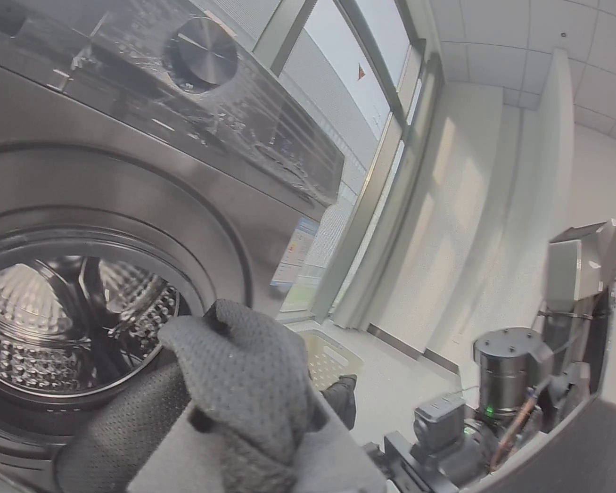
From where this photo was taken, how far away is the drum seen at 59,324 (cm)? Looks like 34.8 centimetres.
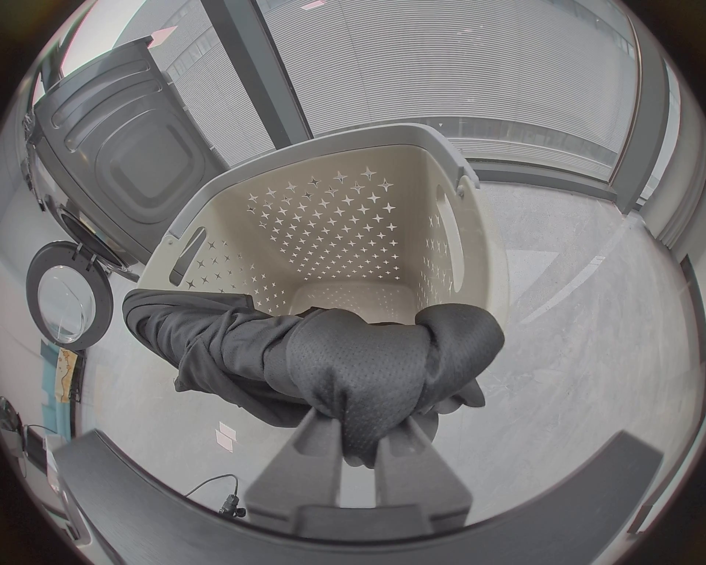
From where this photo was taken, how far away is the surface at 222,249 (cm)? Looks like 30.8 centimetres.
